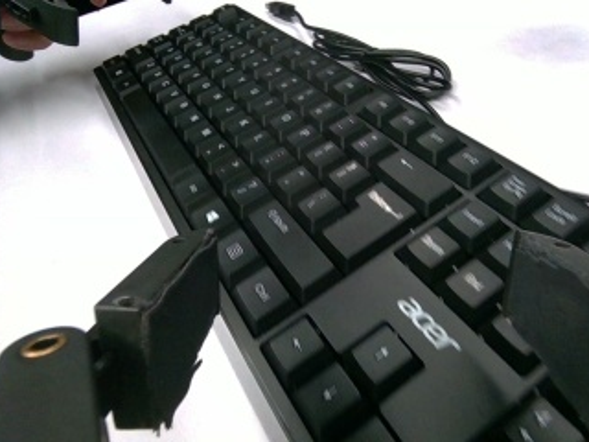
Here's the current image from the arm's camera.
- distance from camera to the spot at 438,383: 4 inches
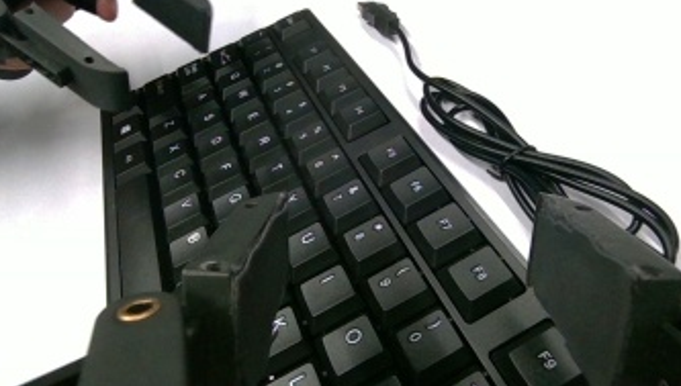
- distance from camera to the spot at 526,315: 5 inches
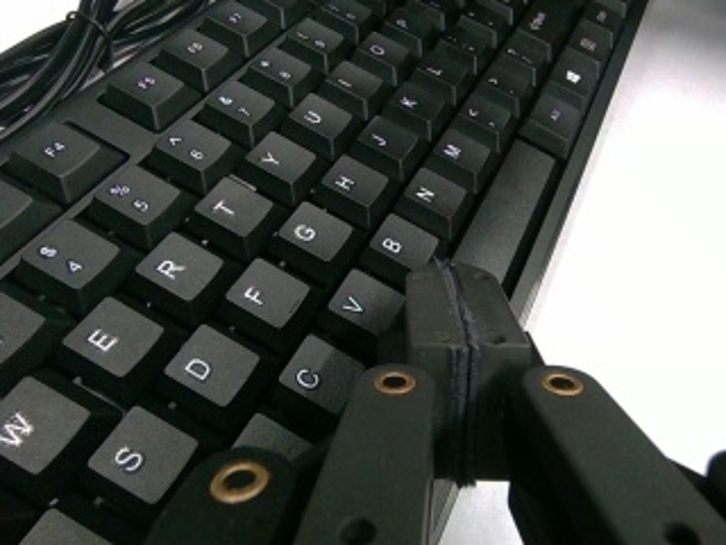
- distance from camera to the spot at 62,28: 6 inches
